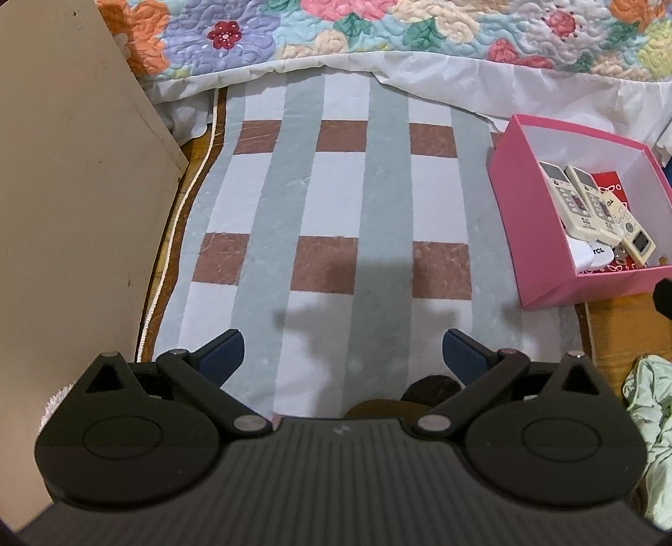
distance camera point (271, 101)
Roughly is fine.
0.45 m
Tell me the distance between the camera and point (584, 153). Roughly is fine.
0.33 m
Of point (205, 115) and point (306, 296), which has the smaller depth?
point (306, 296)
Taking depth into account, what's the distance between point (584, 153) and point (271, 101)? Roughly is fine.
0.49 m
Say how far point (306, 296) is from point (364, 348). Roughly is fine.
0.09 m
what depth is point (403, 451) at
Roughly is fine.
0.05 m
